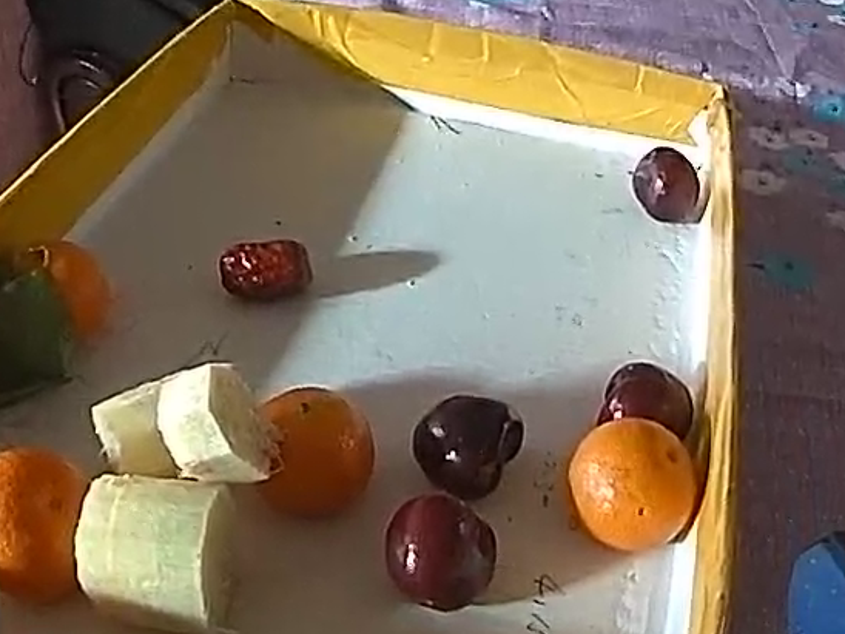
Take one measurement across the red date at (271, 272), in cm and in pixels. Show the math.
Physical size ≈ 3.1 cm
Endpoints: (218, 272), (312, 272)
Size in the image = 312 − 218 = 94 px
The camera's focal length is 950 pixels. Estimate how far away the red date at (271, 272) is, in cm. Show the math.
Depth = focal length × physical size / size in the image = 950 × 3.1 / 94 = 31.3 cm
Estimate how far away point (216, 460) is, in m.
0.214
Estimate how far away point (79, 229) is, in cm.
33.8
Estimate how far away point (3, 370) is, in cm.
26.8
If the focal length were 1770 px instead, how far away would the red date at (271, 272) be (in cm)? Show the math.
Depth = focal length × physical size / size in the image = 1770 × 3.1 / 94 = 58.4 cm
